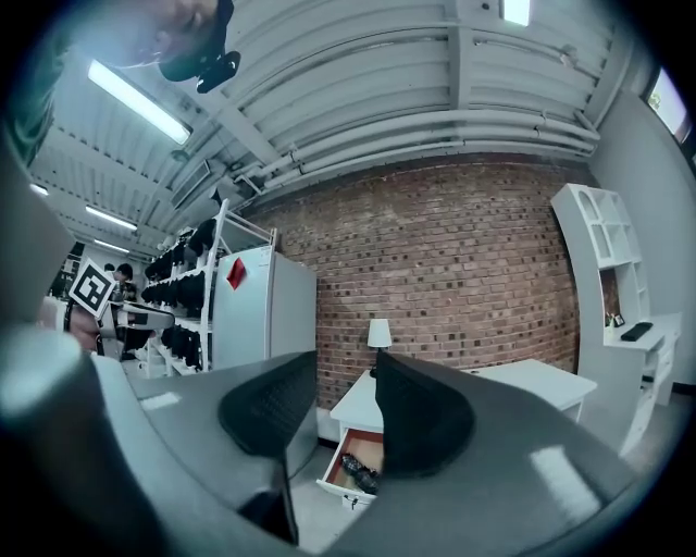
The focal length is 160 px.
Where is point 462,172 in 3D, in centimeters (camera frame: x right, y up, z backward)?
(101.9, 86.7, -111.9)

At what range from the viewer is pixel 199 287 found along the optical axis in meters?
0.879

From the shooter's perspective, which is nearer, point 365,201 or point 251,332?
point 251,332

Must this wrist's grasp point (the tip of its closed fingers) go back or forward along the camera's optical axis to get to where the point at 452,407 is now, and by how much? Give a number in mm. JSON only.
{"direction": "back", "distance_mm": 65}

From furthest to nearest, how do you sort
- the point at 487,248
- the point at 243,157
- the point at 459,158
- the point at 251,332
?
the point at 243,157, the point at 459,158, the point at 487,248, the point at 251,332

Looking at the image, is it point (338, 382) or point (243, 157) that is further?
point (243, 157)

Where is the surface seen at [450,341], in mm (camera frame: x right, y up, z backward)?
(704, -455, -942)

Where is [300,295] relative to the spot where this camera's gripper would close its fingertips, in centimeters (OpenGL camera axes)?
(-28.7, -9.8, -96.8)

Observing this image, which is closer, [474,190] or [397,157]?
[474,190]

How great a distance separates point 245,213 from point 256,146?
0.977 meters

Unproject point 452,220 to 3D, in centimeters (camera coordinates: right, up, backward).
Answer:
(81.7, 39.6, -108.9)

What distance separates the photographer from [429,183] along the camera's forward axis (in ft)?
3.969

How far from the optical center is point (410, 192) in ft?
4.109

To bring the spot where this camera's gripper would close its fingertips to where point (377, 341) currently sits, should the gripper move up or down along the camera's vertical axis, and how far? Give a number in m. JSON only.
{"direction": "down", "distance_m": 0.371}

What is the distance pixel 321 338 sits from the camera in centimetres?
126.0

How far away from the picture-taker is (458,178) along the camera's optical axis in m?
1.125

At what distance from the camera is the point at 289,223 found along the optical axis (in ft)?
5.395

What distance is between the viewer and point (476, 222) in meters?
1.019

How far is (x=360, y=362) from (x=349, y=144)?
1851 millimetres

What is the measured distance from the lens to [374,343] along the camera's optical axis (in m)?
0.972

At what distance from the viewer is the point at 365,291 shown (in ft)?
4.004

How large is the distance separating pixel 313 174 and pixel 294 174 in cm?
19.6

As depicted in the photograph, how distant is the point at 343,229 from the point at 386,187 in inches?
21.13

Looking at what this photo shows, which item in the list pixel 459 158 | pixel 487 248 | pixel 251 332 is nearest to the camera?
pixel 251 332

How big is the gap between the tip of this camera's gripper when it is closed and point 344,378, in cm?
126.5

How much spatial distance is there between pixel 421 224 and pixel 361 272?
1.943 ft

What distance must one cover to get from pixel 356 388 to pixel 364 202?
54.52 inches
